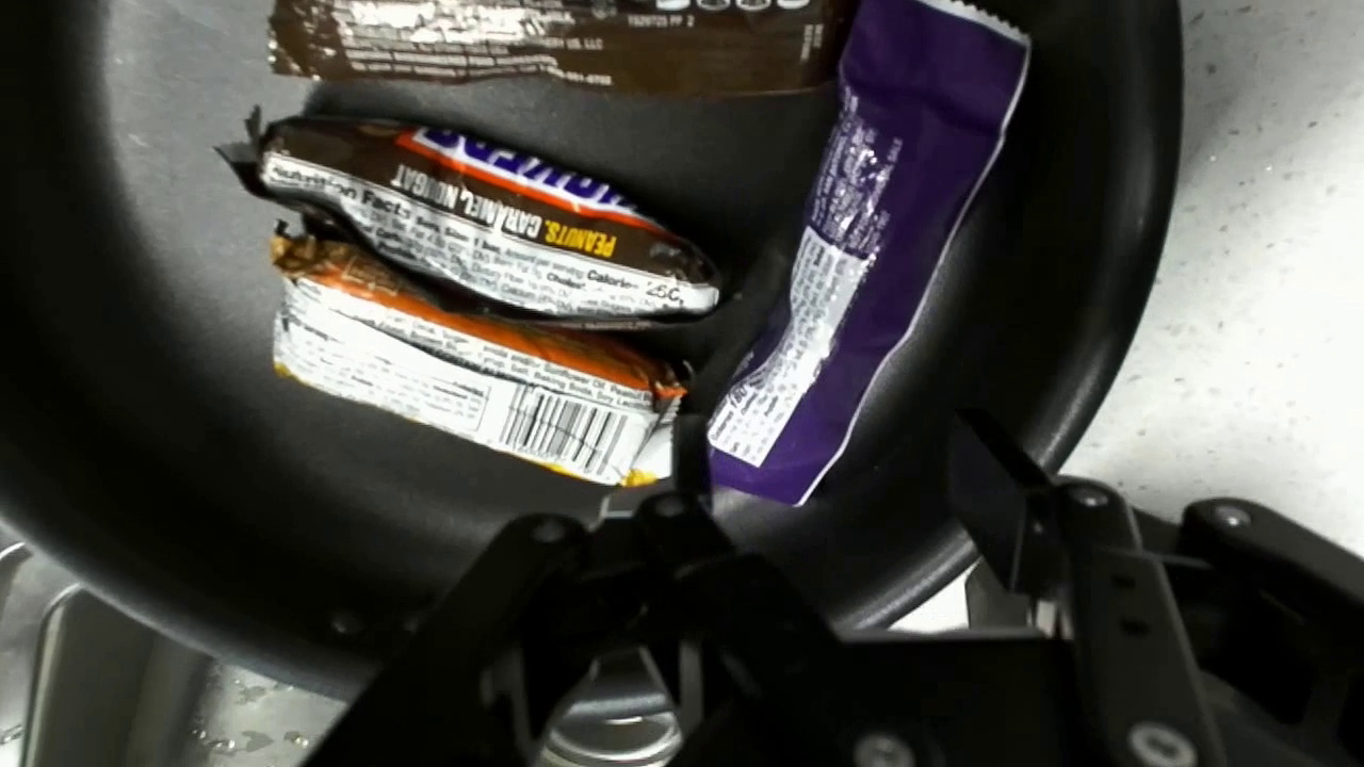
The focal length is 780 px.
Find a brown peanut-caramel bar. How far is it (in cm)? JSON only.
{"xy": [500, 229], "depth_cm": 19.9}
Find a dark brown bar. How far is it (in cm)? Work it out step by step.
Pixel: (565, 48)
Edges: (269, 49), (840, 49)
Apparent size = 840 - 269 = 571 px
Physical size ≈ 12.7 cm
Distance from the camera = focal length × physical size / apparent size = 780 × 12.7 / 571 = 17.3 cm
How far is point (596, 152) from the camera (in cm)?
20.3
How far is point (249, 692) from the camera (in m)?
0.504
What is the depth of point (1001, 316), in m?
0.207
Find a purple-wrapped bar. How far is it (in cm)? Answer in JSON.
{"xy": [905, 214], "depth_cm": 17.9}
